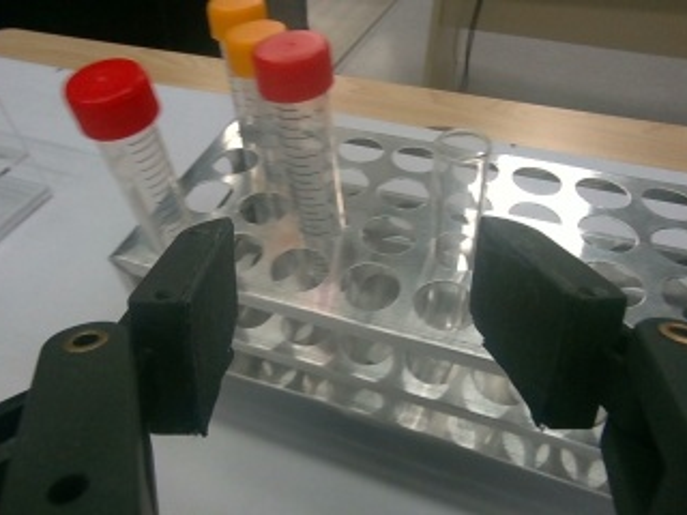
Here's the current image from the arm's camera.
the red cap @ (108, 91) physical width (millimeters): 20
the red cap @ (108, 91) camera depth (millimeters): 111
